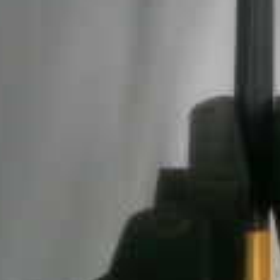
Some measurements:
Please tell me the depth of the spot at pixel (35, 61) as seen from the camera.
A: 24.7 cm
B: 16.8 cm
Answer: B
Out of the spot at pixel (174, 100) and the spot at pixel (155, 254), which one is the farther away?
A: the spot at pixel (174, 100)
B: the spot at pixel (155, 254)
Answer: A
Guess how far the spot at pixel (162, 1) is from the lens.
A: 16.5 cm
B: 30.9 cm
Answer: A
